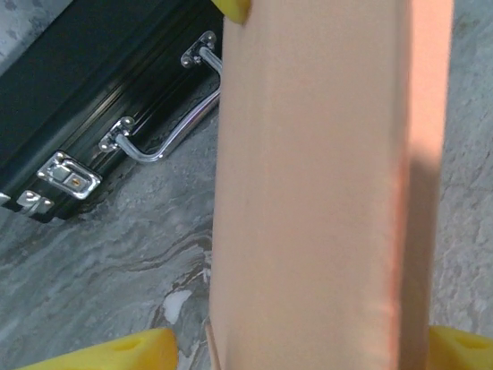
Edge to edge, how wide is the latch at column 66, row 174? Roughly 26 millimeters.
